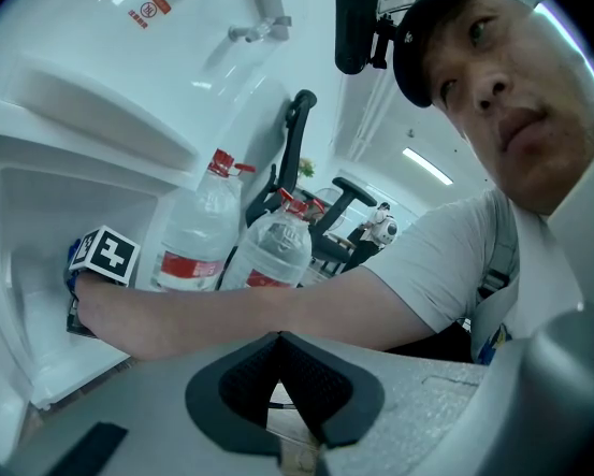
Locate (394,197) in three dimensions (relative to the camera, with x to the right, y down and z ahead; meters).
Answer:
(1.887, -0.799, 2.896)

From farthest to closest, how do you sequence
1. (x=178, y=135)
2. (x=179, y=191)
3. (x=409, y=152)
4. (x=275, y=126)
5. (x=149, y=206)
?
1. (x=409, y=152)
2. (x=275, y=126)
3. (x=179, y=191)
4. (x=149, y=206)
5. (x=178, y=135)

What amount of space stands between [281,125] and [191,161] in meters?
0.812

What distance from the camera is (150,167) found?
147mm

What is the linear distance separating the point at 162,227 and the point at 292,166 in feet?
1.946

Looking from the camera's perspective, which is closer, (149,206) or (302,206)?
(149,206)

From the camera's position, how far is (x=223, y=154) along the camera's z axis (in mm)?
373

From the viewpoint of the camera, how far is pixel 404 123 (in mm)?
1727

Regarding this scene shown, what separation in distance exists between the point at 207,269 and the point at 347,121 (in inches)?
100.70

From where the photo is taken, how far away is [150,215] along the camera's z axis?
21.5 centimetres

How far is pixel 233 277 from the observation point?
1.679 feet

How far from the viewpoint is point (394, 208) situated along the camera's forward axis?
9.261ft

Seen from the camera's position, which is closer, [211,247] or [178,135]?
[178,135]

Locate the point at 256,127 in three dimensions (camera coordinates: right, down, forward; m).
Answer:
(-0.175, -0.507, 0.649)

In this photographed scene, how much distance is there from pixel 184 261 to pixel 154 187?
7.75 inches

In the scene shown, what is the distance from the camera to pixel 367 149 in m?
2.397

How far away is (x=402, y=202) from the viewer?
2890 millimetres

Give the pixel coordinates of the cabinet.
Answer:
[33, 219]
